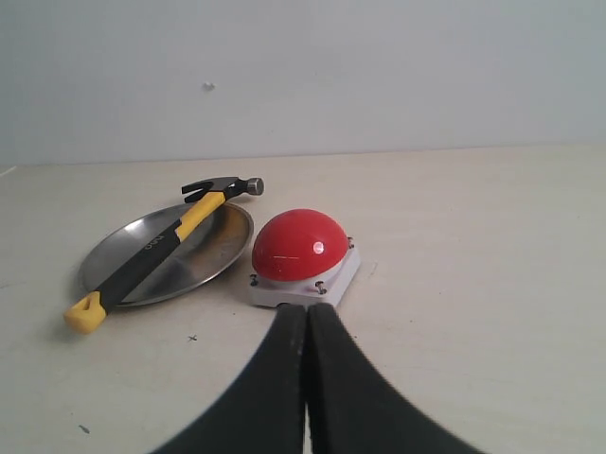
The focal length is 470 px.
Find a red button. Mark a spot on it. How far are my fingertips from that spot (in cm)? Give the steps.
Where the fingertips would meet: at (307, 339), depth ~ 12.0 cm
Red button: at (301, 243), depth ~ 41.7 cm
Ahead = object depth - fingertip depth = 41.7 - 12.0 = 29.7 cm
Right of the fingertips ~ -0.2 cm
Down from the fingertips ~ -0.2 cm
Distance = sqrt(ahead**2 + right**2 + down**2) = sqrt(29.7**2 + (-0.2)**2 + (-0.2)**2) = 29.7 cm
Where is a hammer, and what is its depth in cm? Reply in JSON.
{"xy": [85, 316], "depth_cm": 42.2}
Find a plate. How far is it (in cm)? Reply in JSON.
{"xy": [220, 240], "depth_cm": 56.5}
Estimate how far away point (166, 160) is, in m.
0.848
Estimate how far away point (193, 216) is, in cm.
54.7
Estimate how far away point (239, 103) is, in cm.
72.8
